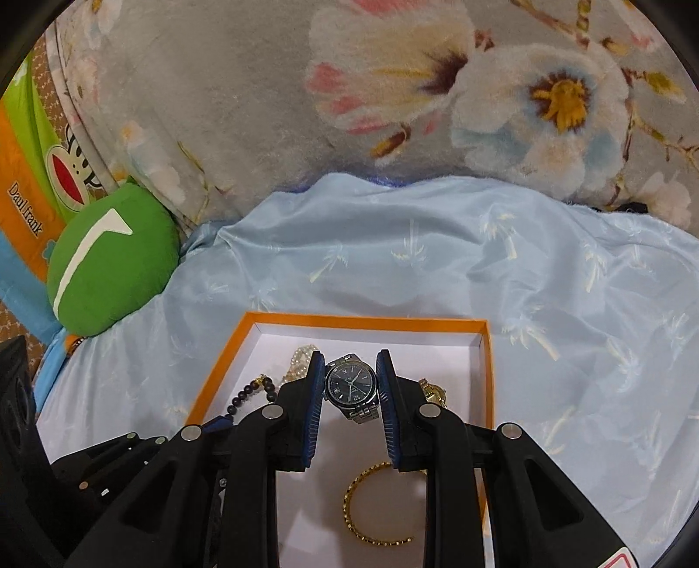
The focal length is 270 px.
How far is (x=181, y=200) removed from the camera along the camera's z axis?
0.399 meters

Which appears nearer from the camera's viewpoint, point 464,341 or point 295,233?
point 464,341

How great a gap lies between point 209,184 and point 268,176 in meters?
0.115

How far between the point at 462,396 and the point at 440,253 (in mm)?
125

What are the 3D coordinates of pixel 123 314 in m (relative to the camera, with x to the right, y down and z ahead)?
(-0.407, 0.036, 0.357)

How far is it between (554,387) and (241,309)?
0.309 meters

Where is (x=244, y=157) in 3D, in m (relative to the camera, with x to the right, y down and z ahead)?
(-0.143, -0.185, 0.313)

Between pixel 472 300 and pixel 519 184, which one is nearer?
pixel 472 300

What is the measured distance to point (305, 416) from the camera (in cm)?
7.7

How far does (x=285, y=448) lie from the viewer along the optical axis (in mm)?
66

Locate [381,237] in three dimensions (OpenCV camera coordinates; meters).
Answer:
(0.030, -0.056, 0.264)

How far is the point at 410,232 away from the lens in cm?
24.9

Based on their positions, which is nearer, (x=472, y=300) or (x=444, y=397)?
(x=444, y=397)

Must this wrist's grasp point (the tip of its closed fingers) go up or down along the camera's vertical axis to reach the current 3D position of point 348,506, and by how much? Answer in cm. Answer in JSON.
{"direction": "down", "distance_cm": 9.5}

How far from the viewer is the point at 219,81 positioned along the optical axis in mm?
218

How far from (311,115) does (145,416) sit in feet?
1.228

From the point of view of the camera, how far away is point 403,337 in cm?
20.3

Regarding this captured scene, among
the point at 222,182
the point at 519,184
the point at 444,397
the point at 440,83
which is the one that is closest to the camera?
the point at 444,397

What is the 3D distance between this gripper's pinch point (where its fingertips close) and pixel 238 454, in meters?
0.078

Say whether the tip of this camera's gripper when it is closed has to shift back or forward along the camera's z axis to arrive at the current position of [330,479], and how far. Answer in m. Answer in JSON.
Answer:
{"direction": "forward", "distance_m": 0.019}

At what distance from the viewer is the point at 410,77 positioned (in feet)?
0.627

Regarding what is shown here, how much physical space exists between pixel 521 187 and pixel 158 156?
51.2 cm

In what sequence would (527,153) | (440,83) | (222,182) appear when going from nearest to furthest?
(440,83) → (527,153) → (222,182)

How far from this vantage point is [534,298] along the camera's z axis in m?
0.185

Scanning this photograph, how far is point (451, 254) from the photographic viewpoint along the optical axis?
0.745 ft

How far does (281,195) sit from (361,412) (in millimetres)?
304

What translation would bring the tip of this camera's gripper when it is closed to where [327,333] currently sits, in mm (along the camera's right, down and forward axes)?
(-21, -4, 96)
